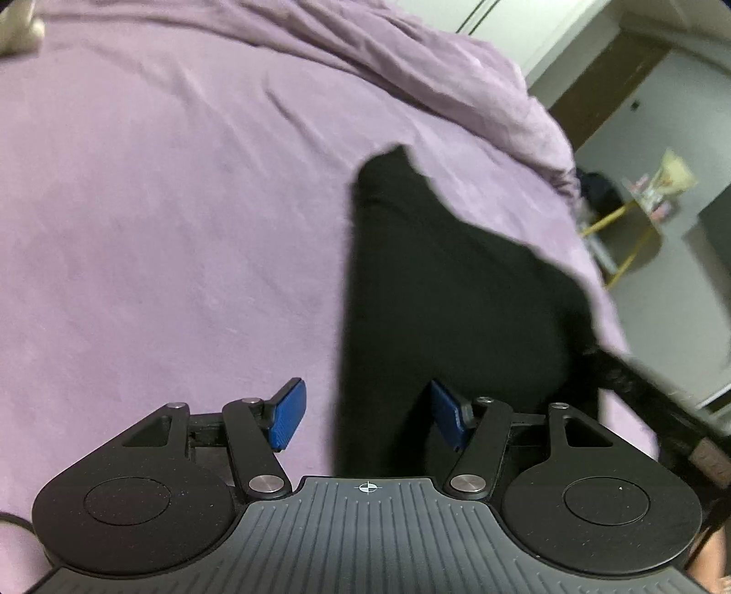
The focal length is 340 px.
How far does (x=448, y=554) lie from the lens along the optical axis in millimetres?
43

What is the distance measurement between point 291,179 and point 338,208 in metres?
0.045

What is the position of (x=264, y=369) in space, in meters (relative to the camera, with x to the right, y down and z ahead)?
(-0.051, 0.034, 0.163)

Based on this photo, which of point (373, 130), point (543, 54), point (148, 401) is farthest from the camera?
point (543, 54)

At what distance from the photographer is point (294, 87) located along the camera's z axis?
0.366m

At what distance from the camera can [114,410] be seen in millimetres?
113

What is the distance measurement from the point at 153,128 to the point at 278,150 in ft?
0.380

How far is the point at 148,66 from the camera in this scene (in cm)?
26.3

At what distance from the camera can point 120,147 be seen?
0.191 metres

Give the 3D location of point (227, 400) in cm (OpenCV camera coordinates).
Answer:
(-6.4, 4.5, 14.4)

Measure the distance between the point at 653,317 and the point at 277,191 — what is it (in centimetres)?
198.9

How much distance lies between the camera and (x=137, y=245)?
162 millimetres

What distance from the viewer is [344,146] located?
1.075 ft

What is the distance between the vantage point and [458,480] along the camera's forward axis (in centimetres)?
6.2

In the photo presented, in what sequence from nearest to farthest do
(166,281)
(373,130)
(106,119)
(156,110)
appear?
(166,281), (106,119), (156,110), (373,130)

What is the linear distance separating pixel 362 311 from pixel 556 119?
358.8 centimetres

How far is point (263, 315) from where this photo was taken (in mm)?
180

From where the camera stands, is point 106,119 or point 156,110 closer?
point 106,119

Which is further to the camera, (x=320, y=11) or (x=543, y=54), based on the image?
(x=543, y=54)

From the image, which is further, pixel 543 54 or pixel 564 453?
pixel 543 54

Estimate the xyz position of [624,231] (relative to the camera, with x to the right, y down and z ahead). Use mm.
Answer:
(1605, -438, 1650)

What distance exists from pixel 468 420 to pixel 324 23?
639 millimetres

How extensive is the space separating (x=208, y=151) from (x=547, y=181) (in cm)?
79.9
